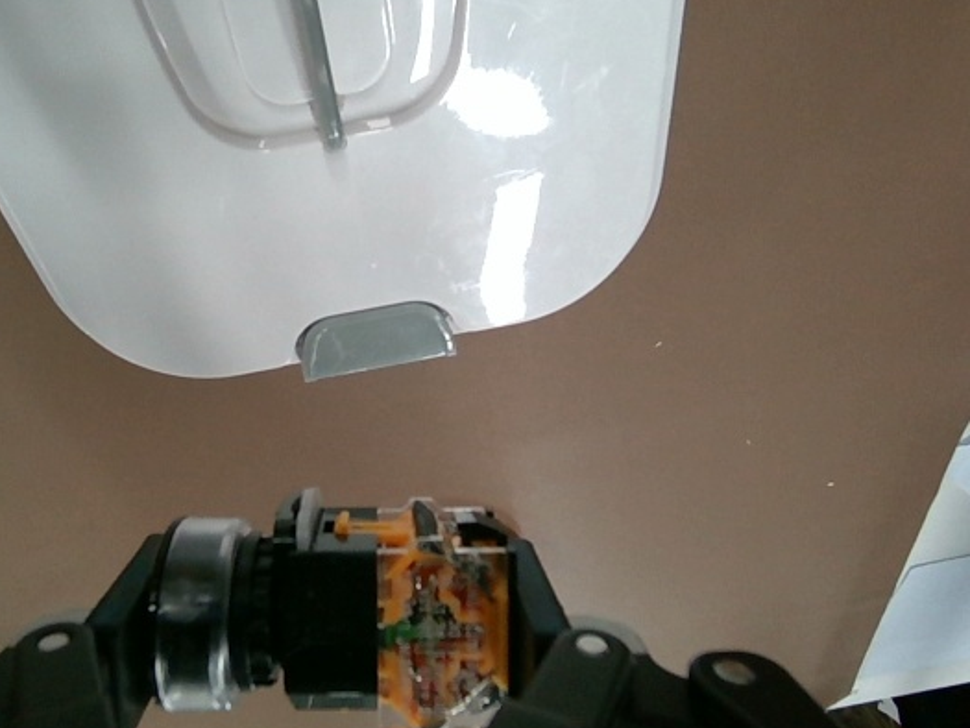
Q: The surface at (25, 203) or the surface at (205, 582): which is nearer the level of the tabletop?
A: the surface at (25, 203)
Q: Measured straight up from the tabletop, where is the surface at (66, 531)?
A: around 0.0 in
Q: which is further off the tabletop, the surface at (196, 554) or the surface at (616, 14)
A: the surface at (196, 554)
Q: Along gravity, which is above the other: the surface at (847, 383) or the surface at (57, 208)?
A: the surface at (57, 208)
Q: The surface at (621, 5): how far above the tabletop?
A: around 6.0 in
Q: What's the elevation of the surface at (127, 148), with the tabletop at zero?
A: around 6.1 in
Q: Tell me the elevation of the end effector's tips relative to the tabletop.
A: around 11.2 in
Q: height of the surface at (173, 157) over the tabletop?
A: around 6.1 in
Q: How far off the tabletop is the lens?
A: around 14.8 in
